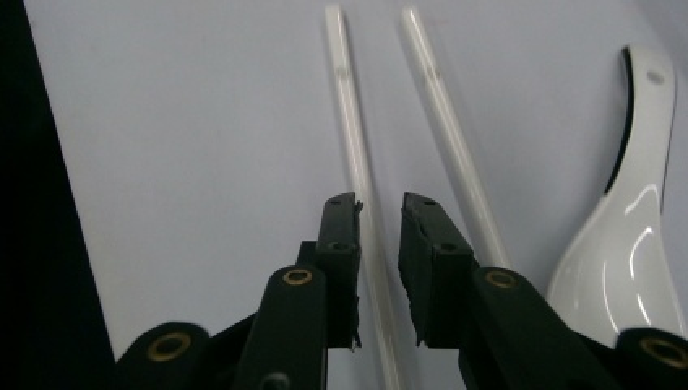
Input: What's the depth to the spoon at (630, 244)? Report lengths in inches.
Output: It's roughly 4.5 inches from the lens.
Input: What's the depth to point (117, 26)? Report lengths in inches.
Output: It's roughly 5.8 inches from the lens.
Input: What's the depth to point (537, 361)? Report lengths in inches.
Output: It's roughly 1.9 inches from the lens.
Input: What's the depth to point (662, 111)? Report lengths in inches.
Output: It's roughly 4.8 inches from the lens.
